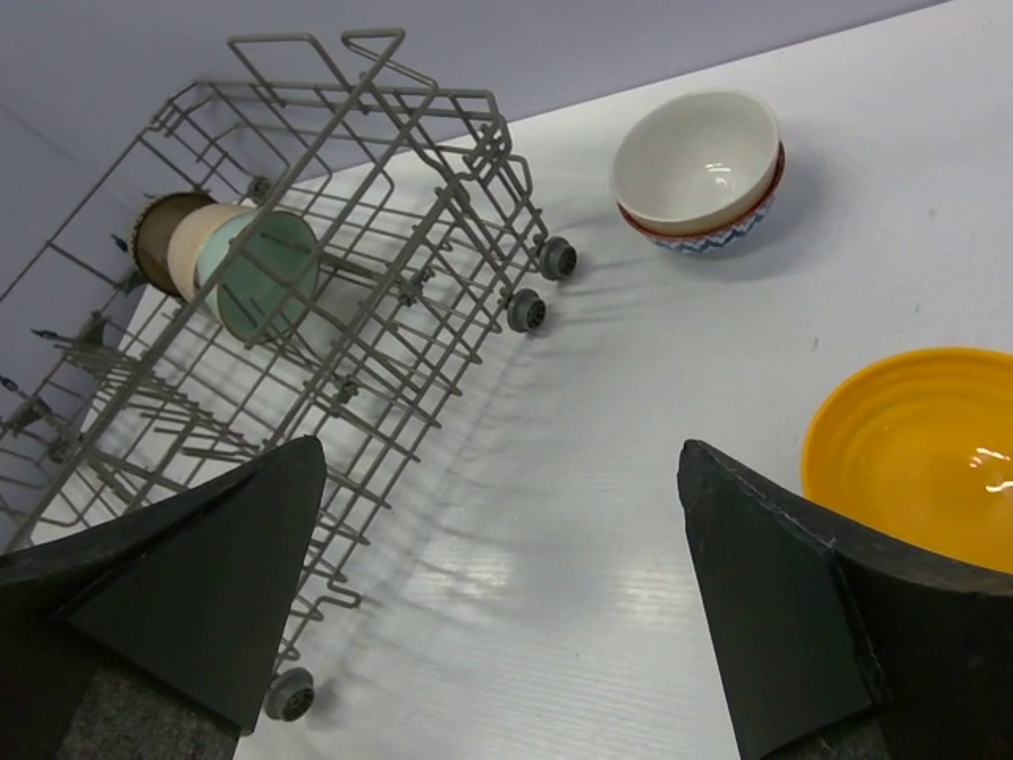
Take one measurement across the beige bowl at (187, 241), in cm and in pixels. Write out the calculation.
Real span ~ 8.4 cm
Edge pixels: (172, 280), (224, 204)
Span in pixels = sqrt((224 - 172)**2 + (280 - 204)**2) = 92 px
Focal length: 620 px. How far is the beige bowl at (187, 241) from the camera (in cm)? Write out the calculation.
Distance = focal length * real span / span in pixels = 620 * 8.4 / 92 = 56.6 cm
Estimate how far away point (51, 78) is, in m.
0.691
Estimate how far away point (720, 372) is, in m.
0.424
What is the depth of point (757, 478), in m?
0.111
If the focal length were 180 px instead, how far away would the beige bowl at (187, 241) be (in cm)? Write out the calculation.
Distance = focal length * real span / span in pixels = 180 * 8.4 / 92 = 16.4 cm
